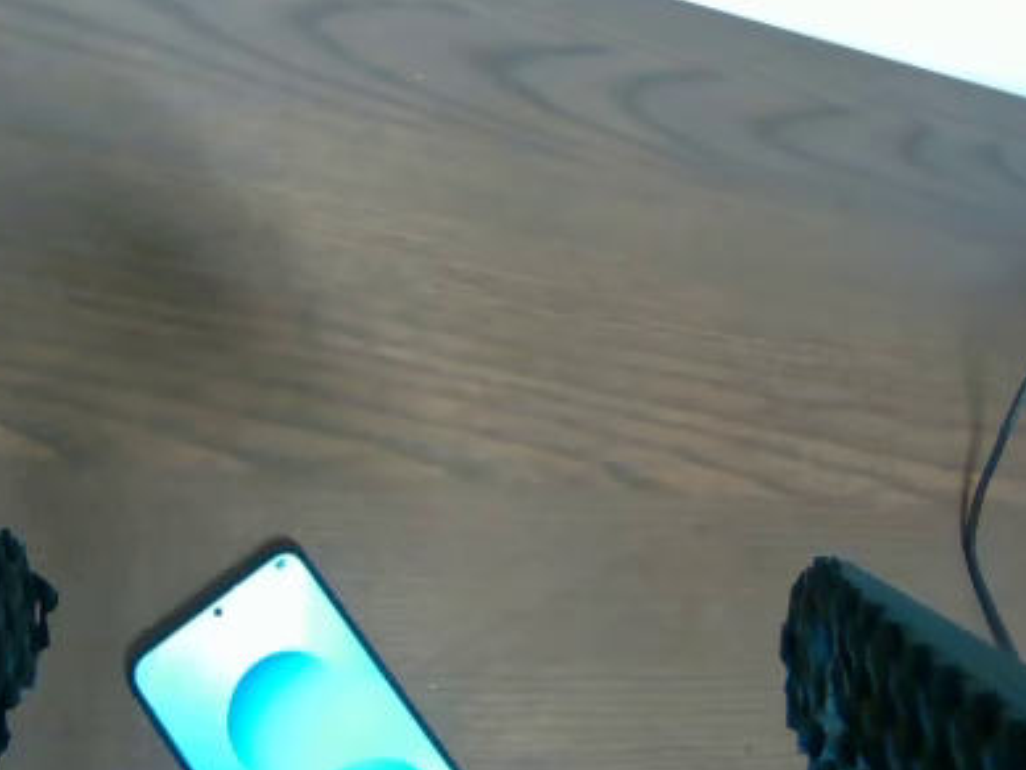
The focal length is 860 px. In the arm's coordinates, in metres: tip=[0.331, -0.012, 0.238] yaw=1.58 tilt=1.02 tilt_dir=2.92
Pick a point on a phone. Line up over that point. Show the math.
Phone: at (262, 684)
Spot straight below the gripper: (165, 727)
Offset right in the image ~ 0.031 m
Offset up in the image ~ 0.015 m
Image right, in the arm's axes = (cos(yaw), sin(yaw)) = (cos(1.58), sin(1.58)) = (-0.009, 1.000)
Image up, in the arm's axes = (-sin(yaw), cos(yaw)) = (-1.000, -0.009)
Move = offset right * image right + offset up * image up = 0.031 * (-0.009, 1.000) + 0.015 * (-1.000, -0.009) = (-0.015, 0.031) m
Target = tip + move = (0.331, -0.012) + (-0.015, 0.031) = (0.316, 0.019) m
Distance to move = sqrt((-0.015)**2 + 0.031**2) = 0.034 m
Lined up before moving (within 0.02 m)? 0.034 >= 0.02, so no
